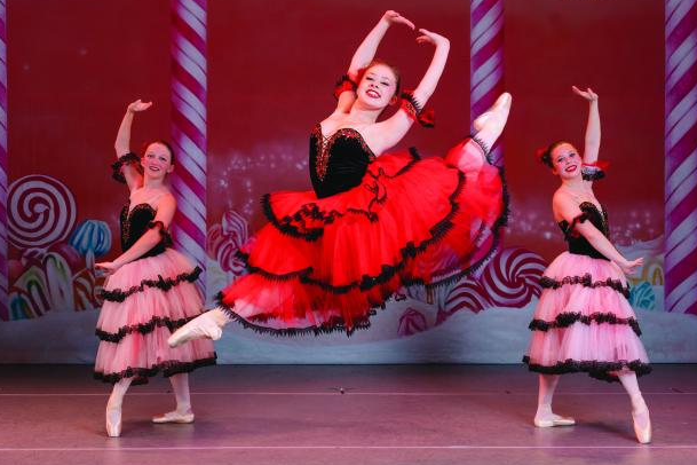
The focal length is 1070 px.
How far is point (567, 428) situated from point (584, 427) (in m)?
0.09

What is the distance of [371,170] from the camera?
4.13 meters

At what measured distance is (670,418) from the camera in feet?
17.5

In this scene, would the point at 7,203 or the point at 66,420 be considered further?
the point at 7,203

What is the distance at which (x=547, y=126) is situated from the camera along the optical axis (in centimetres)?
698

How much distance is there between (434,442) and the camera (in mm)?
4849

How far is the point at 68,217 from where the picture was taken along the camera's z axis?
7.00 m

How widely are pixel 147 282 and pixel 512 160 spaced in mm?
2932

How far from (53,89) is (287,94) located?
152 centimetres

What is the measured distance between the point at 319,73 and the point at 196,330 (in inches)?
131

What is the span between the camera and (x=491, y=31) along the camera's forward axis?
6.96 m

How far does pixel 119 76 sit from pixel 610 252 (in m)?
3.62

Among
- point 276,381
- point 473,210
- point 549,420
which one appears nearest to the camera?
point 473,210

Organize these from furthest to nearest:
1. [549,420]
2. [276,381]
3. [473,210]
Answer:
1. [276,381]
2. [549,420]
3. [473,210]

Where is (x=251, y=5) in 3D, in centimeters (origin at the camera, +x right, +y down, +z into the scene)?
(-63, -148, 698)

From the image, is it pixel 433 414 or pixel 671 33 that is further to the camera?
pixel 671 33

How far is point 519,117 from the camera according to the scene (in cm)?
699

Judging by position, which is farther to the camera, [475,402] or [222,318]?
[475,402]

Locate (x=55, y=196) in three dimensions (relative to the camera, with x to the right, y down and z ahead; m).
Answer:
(-1.89, -0.23, 6.99)

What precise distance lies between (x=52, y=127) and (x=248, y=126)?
1.27 metres

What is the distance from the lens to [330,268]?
4.01 m

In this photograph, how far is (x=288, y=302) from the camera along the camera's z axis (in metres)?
4.08

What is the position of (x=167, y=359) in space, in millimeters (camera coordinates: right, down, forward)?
(-819, 572, 4924)
